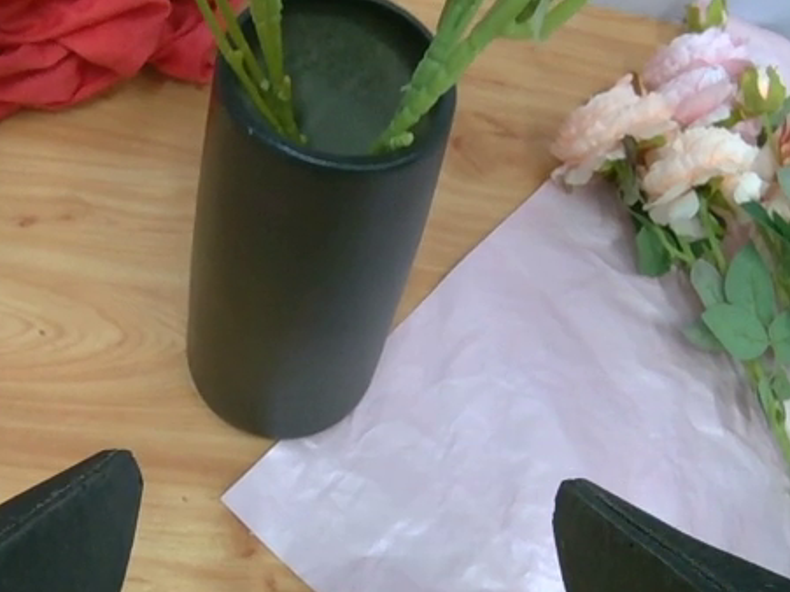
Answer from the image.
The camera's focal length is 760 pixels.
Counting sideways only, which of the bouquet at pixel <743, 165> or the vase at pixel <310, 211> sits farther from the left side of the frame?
the bouquet
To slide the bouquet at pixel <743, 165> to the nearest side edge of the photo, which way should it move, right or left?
right
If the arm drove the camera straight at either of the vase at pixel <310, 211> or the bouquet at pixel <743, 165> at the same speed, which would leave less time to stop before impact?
the vase
